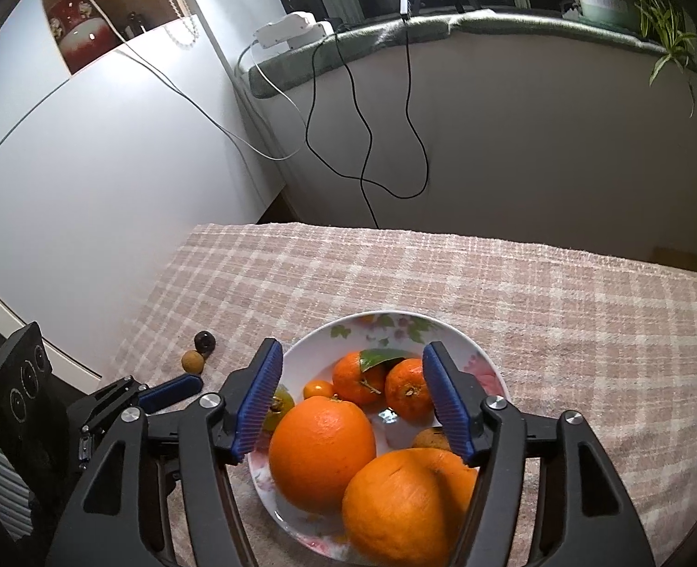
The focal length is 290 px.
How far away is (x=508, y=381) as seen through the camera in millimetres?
176

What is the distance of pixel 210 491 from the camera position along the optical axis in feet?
0.147

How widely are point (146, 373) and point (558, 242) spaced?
784 mm

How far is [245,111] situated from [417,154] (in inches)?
15.83

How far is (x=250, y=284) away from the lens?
32.5 cm

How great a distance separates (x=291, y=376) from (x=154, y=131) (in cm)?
48.6

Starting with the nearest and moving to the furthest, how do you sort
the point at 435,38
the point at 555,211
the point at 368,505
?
the point at 368,505, the point at 435,38, the point at 555,211

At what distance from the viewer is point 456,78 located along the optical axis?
34.1cm

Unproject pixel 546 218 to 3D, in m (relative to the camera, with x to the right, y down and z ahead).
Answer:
(0.408, -0.131, 0.474)

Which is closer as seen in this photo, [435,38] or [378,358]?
[378,358]

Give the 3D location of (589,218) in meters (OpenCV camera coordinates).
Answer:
(0.494, -0.128, 0.417)

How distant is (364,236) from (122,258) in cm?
40.5

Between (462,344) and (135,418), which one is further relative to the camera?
(462,344)

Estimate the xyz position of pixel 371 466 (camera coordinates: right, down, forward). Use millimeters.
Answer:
(10, 86, 114)

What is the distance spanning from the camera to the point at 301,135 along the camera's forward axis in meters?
0.549

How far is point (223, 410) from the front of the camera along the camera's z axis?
7.5cm

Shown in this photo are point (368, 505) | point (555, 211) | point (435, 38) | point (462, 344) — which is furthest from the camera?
point (555, 211)

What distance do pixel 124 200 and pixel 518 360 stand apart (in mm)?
567

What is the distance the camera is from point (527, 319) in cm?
19.7

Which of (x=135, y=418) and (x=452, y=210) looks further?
(x=452, y=210)

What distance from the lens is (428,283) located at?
250 mm

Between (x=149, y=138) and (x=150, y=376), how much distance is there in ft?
1.301

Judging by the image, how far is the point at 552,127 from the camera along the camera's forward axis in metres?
0.328
